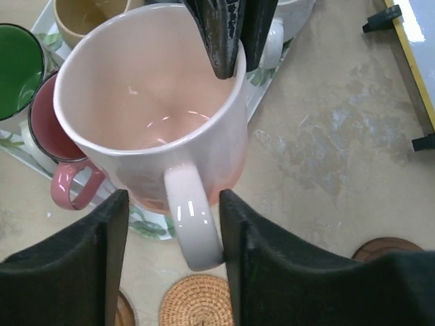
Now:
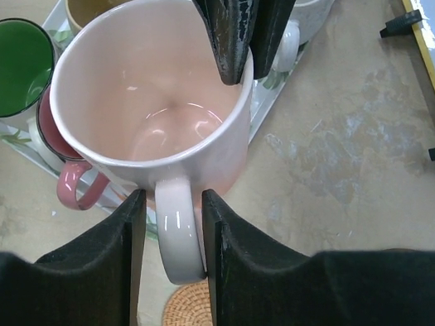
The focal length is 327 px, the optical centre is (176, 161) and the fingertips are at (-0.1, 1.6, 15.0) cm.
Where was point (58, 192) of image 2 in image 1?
[52, 193]
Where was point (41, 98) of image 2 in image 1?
[32, 102]
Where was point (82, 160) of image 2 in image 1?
[76, 160]
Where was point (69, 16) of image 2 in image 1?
[57, 20]
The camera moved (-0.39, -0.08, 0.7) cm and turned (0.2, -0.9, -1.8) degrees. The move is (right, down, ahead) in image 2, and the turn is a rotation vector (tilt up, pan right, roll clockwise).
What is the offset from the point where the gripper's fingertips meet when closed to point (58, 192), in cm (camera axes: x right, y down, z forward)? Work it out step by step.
In image 1: (52, 193)
Lens distortion: small
Corrected for the turn = (52, 193) rotated by (-0.2, 0.9, 1.8) degrees = (57, 190)
Parallax in y = 190 - 192 = -2 px, too small to triangulate
Depth ≈ 28.3 cm
Right of the camera = (x - centre x) × depth / focal length = (58 - 176) × 28.3 / 327 = -10.2 cm
Down from the camera = (y - centre y) × depth / focal length = (192 - 161) × 28.3 / 327 = 2.7 cm
Offset = (right, down, depth) - fingertips = (-10.2, 2.7, 28.3) - (-0.1, 1.6, 15.0) = (-10.1, 1.1, 13.3) cm
Between the fingers? no
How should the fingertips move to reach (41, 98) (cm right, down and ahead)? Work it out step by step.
In image 1: (32, 102)
Lens distortion: small
Corrected for the turn = (32, 102) rotated by (-0.2, 0.9, 1.8) degrees = (40, 99)
Parallax in x = 40 - 41 = -1 px, too small to triangulate
Depth ≈ 28.6 cm
Right of the camera = (x - centre x) × depth / focal length = (41 - 176) × 28.6 / 327 = -11.8 cm
Down from the camera = (y - centre y) × depth / focal length = (98 - 161) × 28.6 / 327 = -5.5 cm
Offset = (right, down, depth) - fingertips = (-11.8, -5.5, 28.6) - (-0.1, 1.6, 15.0) = (-11.7, -7.1, 13.6) cm
Between the fingers? no
